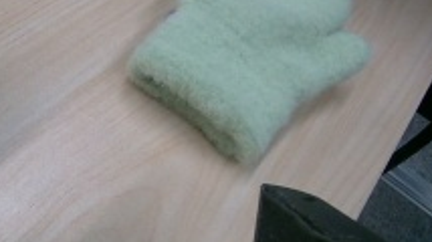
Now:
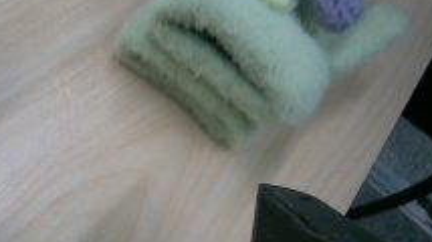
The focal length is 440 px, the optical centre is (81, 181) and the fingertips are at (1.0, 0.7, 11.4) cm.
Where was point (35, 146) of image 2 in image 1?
[56, 168]
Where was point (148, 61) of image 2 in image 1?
[159, 83]
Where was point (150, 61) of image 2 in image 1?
[161, 83]
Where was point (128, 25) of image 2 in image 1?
[139, 50]
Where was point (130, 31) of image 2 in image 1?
[141, 55]
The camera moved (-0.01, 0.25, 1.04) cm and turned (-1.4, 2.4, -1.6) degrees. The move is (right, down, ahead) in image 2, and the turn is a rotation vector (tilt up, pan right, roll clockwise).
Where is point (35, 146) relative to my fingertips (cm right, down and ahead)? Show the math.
Same point in image 1: (56, 168)
Lens distortion: small
Without the rotation = (56, 168) rotated by (1.4, -2.4, 1.6) degrees = (38, 156)
Shift in y = 156 − 146 = 10 px
Pixels from centre = 156 − 181 = -25 px
Depth = (focal length × move down − pixels from centre × move ahead) ÷ shift = (440 × 0.25 − (-25) × 1.04) ÷ 10 = (110 − (-26)) ÷ 10 = 136 ÷ 10 = 13.6 cm
Right of the camera = (x − centre x) × depth ÷ focal length = (35 − 81) × 13.6 ÷ 440 = -1.4 cm
Down from the camera = (y − centre y) × depth ÷ focal length = (146 − 181) × 13.6 ÷ 440 = -1.1 cm
Offset = (right, down, depth) − fingertips = (-1.4, -1.1, 13.6) − (1.0, 0.7, 11.4) = (-2.4, -1.8, 2.2) cm
Between the fingers? no
